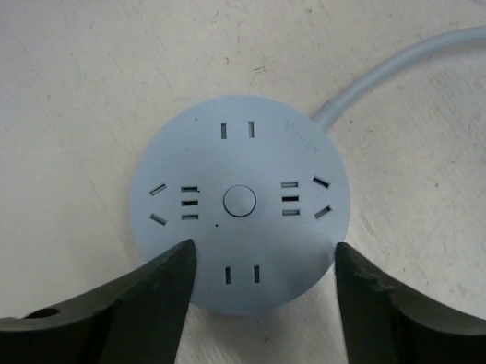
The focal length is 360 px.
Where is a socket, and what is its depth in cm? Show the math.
Position in the image: (241, 177)
Edges: (162, 129), (322, 276)
Apparent size = sqrt((322 - 162)**2 + (276 - 129)**2) = 217 px
Actual size ~ 9.9 cm
Distance from the camera = focal length * actual size / apparent size = 360 * 9.9 / 217 = 16.4 cm
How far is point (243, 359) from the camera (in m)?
0.18
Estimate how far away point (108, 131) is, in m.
0.19
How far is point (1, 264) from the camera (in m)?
0.19
